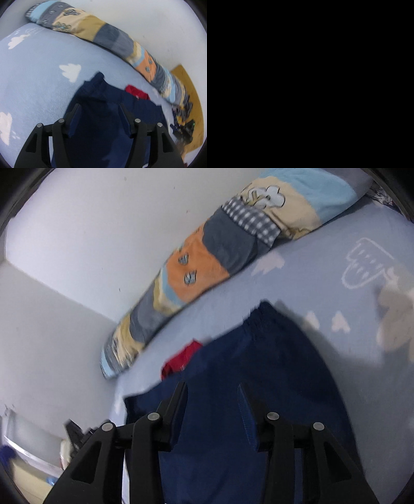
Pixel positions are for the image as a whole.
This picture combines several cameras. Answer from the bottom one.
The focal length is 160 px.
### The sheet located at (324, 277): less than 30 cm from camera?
yes

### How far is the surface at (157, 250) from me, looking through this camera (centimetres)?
about 78.9 cm

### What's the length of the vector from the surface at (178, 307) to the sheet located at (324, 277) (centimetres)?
about 40.9 cm

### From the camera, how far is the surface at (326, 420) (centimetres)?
about 10.2 cm

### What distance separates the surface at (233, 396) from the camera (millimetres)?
about 195 mm

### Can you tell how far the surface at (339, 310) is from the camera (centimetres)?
about 14.2 cm

